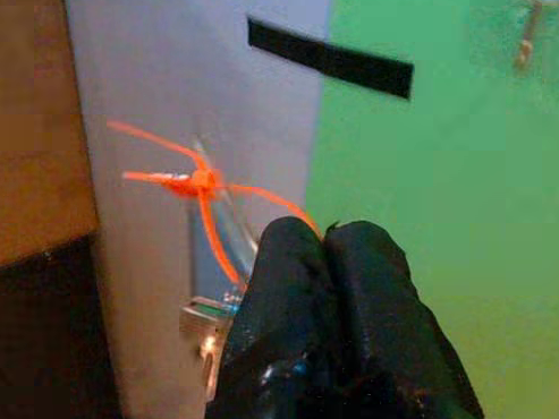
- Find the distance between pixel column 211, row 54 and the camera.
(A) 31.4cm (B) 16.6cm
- (A) 31.4cm
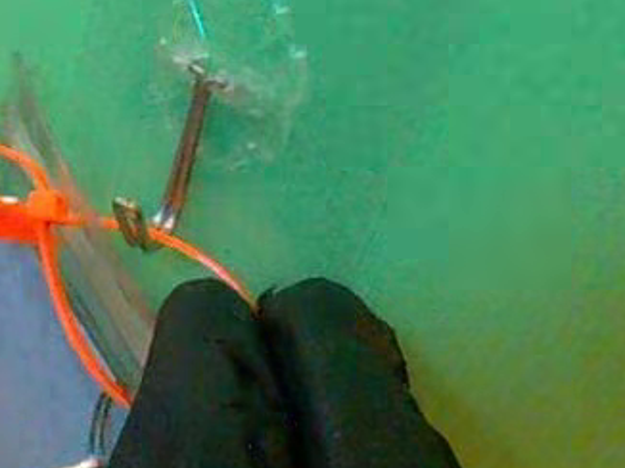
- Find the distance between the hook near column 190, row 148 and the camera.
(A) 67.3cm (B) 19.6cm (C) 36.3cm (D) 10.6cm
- (D) 10.6cm
